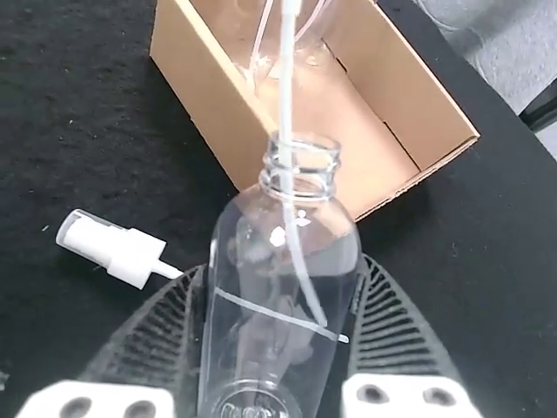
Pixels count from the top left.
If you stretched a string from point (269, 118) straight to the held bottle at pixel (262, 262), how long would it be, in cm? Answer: 8.7 centimeters.
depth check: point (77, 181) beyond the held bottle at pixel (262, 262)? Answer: Yes.
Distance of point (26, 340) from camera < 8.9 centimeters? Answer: No.
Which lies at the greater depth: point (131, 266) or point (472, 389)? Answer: Point (472, 389).
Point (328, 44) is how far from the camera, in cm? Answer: 30.3 centimeters.
